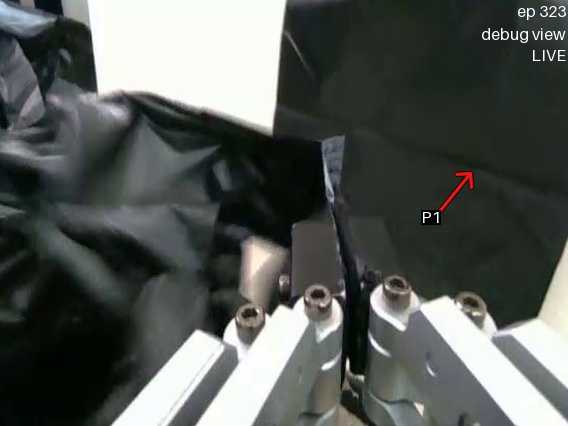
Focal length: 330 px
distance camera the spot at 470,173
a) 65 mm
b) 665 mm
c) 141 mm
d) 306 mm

d

